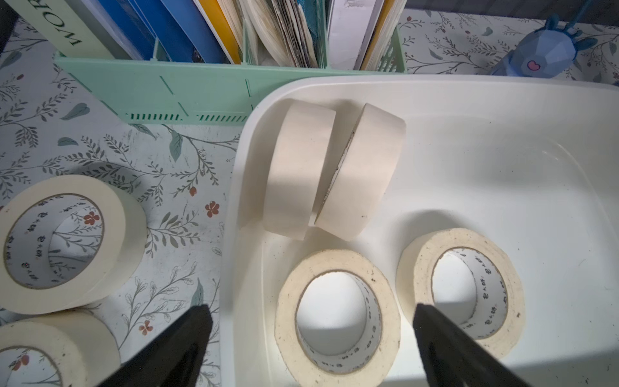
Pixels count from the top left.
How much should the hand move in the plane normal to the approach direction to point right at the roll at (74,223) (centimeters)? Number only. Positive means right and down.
(-25.5, 4.6)
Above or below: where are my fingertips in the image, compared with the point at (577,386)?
above
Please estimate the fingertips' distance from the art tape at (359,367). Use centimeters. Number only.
14.1
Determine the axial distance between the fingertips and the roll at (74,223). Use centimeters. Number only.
13.3
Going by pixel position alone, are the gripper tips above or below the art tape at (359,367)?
above
